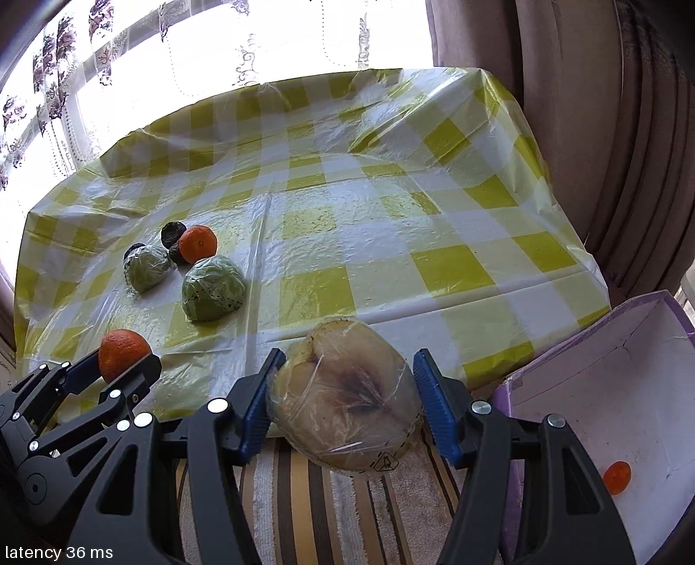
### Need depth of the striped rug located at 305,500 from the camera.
11.2 centimetres

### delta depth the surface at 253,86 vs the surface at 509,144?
20.8 centimetres

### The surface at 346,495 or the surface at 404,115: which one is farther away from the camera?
the surface at 404,115

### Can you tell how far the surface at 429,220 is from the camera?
26.4 centimetres

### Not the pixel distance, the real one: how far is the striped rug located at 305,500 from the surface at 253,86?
71.0 centimetres

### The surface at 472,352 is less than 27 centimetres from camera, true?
yes

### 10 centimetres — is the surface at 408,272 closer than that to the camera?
no

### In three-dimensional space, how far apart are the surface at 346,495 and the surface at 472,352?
11.8 centimetres

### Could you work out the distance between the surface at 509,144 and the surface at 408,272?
22.5 centimetres

